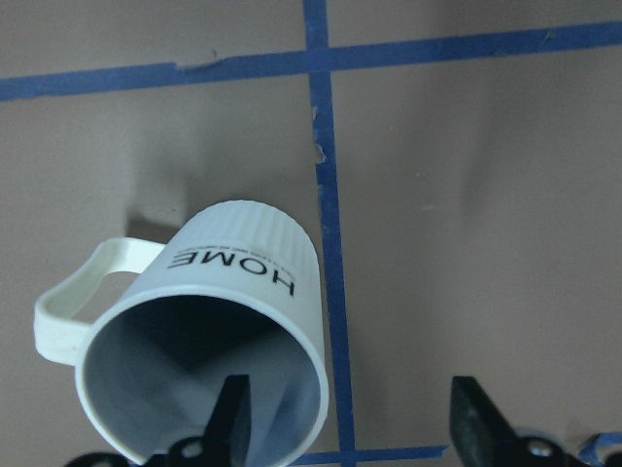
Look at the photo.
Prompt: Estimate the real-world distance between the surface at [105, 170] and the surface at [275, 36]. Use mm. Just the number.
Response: 102

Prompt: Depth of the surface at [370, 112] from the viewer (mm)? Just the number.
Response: 203

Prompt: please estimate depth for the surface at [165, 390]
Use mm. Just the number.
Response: 187

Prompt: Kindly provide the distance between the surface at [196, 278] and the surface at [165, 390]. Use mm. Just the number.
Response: 75

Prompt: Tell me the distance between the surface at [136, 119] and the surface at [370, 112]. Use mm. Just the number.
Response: 107

